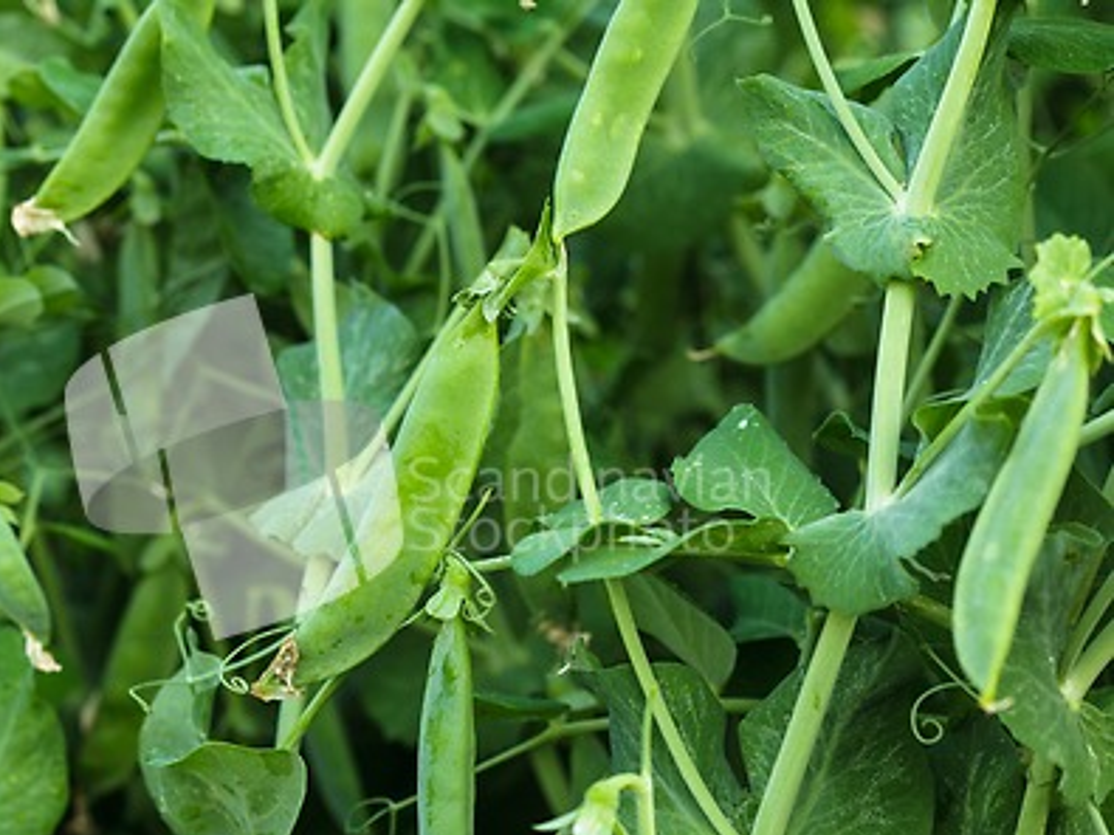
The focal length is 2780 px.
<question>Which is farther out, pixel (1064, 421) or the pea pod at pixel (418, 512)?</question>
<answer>The pea pod at pixel (418, 512)</answer>
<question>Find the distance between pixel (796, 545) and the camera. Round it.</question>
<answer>0.52 meters</answer>
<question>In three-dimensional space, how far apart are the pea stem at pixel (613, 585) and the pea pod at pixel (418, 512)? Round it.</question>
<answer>0.04 meters</answer>
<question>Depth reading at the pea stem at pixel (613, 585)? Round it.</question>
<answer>0.54 meters</answer>
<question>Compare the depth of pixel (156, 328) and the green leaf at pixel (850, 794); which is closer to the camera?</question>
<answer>The green leaf at pixel (850, 794)</answer>
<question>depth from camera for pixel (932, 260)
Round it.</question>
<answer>0.54 meters</answer>
